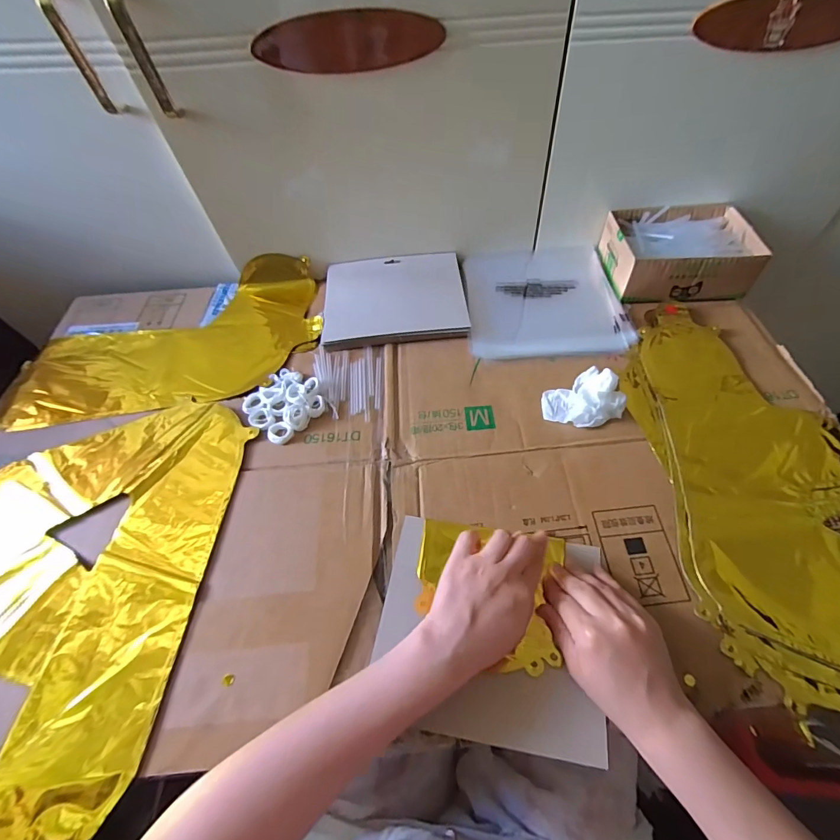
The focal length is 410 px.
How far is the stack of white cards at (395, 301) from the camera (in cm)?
58.5
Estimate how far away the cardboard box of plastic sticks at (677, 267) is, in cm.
58.6
